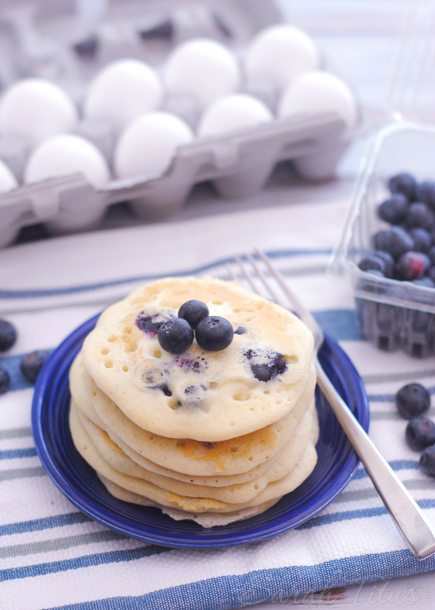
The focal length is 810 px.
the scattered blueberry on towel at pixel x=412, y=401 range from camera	372 mm
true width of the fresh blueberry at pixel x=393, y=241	16 mm
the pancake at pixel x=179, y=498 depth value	309 mm
